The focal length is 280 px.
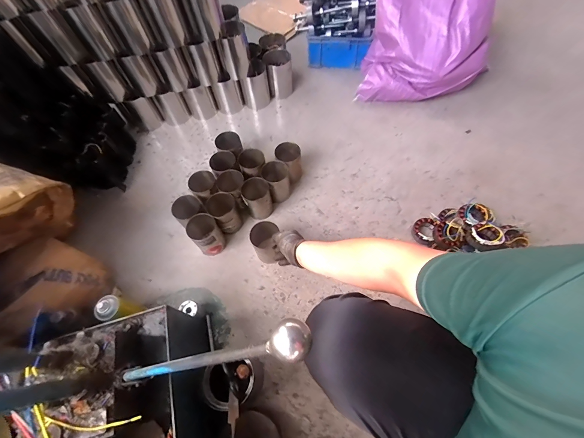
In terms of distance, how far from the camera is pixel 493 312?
25.1cm

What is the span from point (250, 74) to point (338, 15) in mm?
462

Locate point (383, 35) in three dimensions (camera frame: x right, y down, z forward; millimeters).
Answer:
(361, -721, 1111)

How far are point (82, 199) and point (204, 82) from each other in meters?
0.649

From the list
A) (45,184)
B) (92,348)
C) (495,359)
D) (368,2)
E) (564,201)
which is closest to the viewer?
(495,359)

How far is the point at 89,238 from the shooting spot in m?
0.973

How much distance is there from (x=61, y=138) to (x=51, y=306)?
574 mm

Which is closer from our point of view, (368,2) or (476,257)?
(476,257)

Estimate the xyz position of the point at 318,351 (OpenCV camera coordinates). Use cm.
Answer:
(3.4, 17.1, 36.5)

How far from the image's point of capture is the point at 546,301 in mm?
212

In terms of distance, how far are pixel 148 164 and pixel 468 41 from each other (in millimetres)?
1317

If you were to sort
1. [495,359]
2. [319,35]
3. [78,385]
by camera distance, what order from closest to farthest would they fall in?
[495,359]
[78,385]
[319,35]

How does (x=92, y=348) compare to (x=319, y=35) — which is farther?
(x=319, y=35)

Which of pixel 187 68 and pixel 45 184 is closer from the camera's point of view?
pixel 45 184

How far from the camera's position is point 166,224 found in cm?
101.5

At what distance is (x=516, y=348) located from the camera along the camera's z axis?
22.3cm

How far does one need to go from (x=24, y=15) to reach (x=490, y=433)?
141.9cm

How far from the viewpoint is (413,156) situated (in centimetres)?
107.7

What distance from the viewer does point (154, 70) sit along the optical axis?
3.450 feet

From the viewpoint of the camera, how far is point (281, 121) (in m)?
1.264

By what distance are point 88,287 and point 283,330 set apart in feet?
2.836

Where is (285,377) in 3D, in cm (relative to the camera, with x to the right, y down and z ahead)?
(-1.9, 43.3, 77.3)

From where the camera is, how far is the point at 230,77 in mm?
1136
